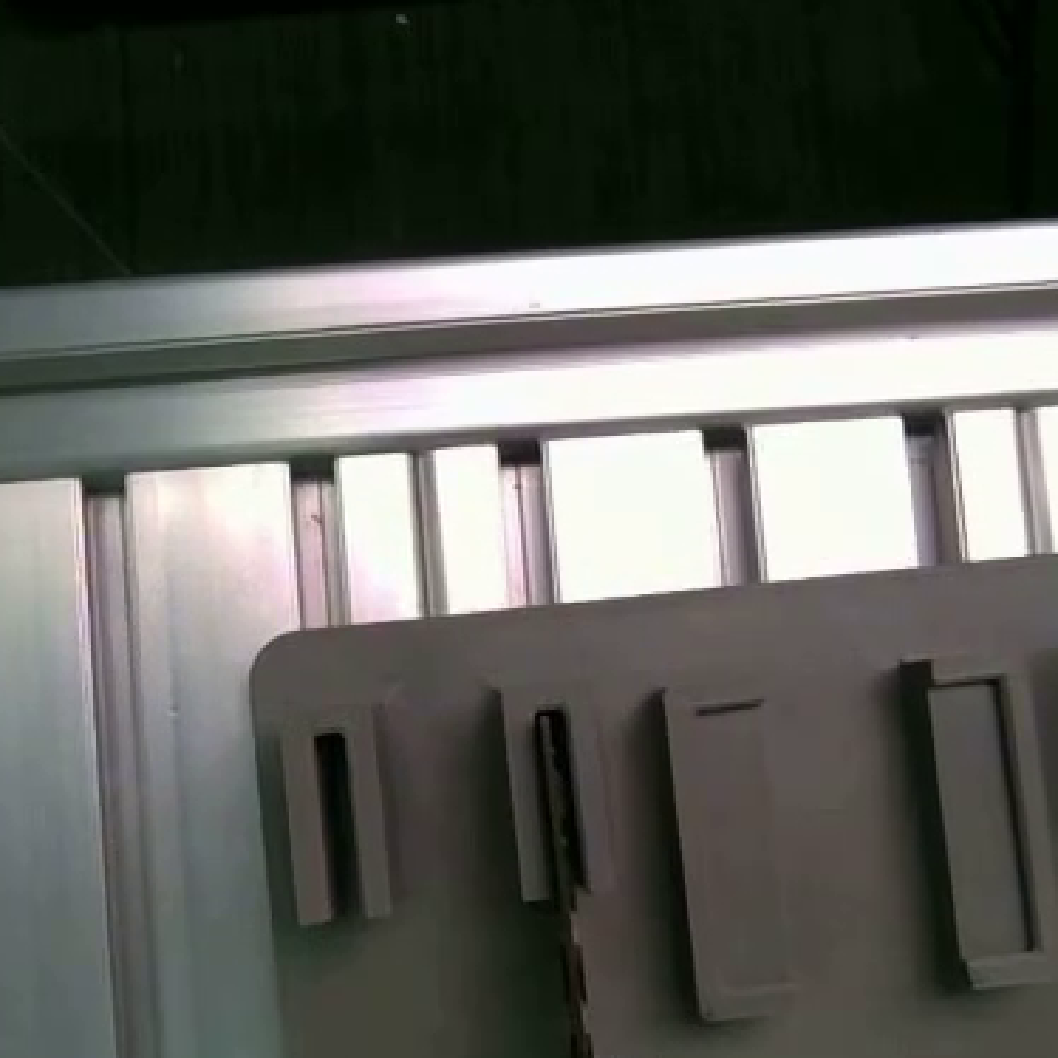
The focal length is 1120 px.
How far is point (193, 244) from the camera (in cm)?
102.3
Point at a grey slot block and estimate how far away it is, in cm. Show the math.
Pixel: (977, 768)
Endpoints: (965, 661), (1005, 984)
Size in the image = sqrt((1005 - 965)^2 + (984 - 661)^2) = 325 px
True size: about 5.6 cm
Depth = focal length * true size / size in the image = 1120 * 5.6 / 325 = 19.3 cm
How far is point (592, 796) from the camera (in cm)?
18.3
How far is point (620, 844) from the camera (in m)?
0.203
